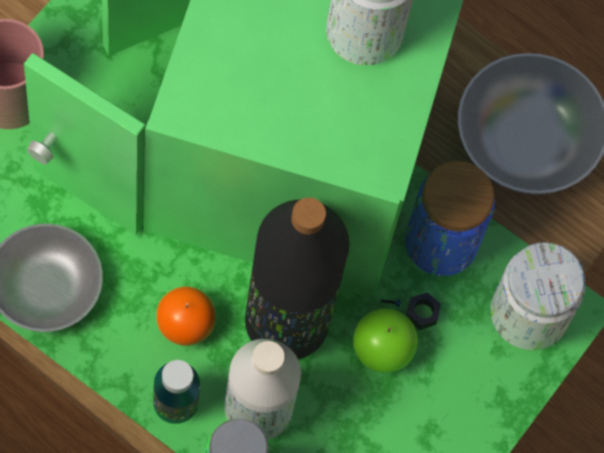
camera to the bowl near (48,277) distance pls I'd say 2.42 m.
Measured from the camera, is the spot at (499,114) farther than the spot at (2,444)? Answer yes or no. No.
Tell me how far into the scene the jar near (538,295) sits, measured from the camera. I'd estimate 2.33 m.
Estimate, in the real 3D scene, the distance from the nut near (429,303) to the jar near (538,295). Just about 0.14 m.
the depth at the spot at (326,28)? It's roughly 2.24 m from the lens.
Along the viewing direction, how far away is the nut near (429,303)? It's roughly 2.43 m from the lens.
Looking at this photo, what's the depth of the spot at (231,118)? 2.20 m.
